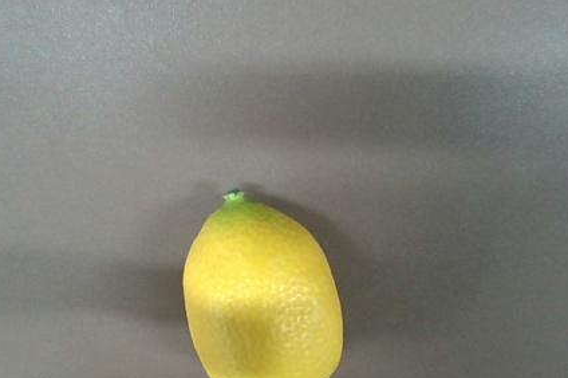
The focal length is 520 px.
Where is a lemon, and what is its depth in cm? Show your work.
Pixel: (263, 304)
Opposite edges: (186, 321), (334, 278)
Size in the image = √((334 − 186)² + (321 − 278)²) = 154 px
Real size ≈ 6.2 cm
Distance = focal length × real size ÷ size in the image = 520 × 6.2 ÷ 154 = 20.9 cm
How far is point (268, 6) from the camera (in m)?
0.21
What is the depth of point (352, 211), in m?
0.24
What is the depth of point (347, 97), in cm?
22.5
